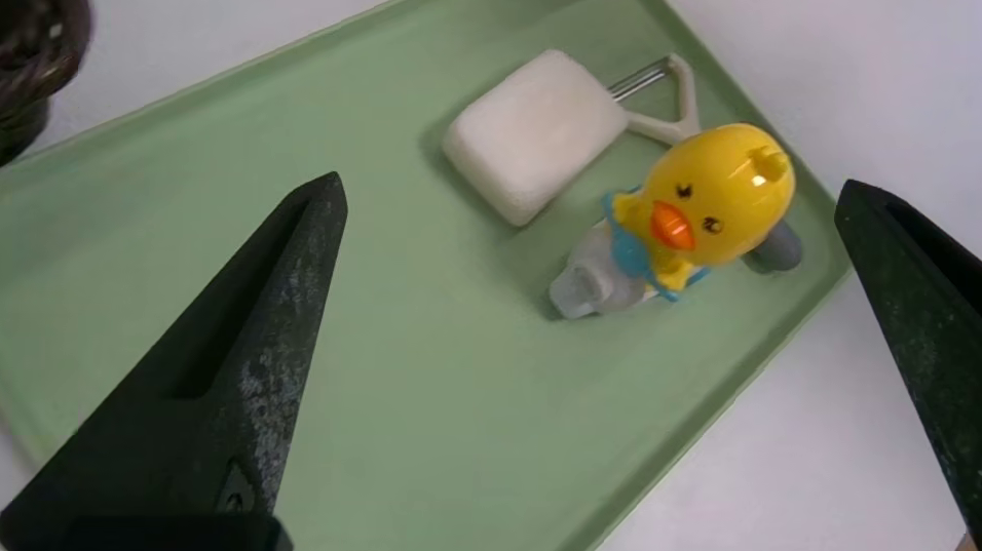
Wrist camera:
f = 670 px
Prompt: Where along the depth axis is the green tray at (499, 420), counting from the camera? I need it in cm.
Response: about 29.4 centimeters

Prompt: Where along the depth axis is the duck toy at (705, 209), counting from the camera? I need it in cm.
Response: about 24.5 centimeters

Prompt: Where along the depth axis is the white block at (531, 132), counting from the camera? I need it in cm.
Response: about 32.3 centimeters

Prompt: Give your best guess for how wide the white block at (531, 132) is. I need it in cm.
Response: about 5.9 centimeters

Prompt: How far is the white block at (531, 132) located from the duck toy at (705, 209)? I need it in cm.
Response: about 10.9 centimeters

